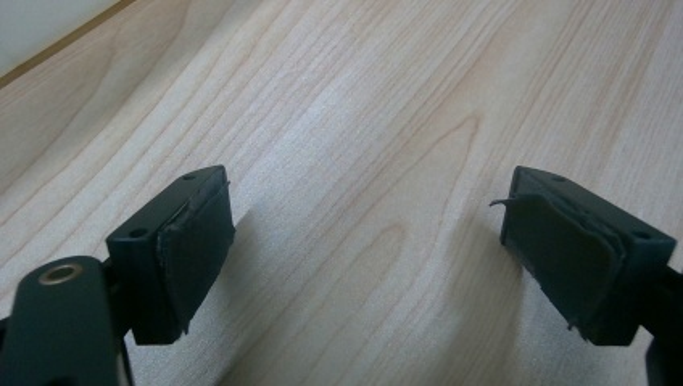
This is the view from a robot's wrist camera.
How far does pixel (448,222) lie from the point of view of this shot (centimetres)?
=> Approximately 10.3 centimetres.
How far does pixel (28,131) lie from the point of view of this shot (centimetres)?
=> Approximately 11.6 centimetres.
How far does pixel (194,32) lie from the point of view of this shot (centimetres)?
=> Approximately 13.6 centimetres.
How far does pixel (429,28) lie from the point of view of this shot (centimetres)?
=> Approximately 13.7 centimetres.
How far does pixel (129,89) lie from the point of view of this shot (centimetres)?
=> Approximately 12.4 centimetres.
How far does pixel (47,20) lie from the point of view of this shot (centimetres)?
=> Approximately 12.1 centimetres.
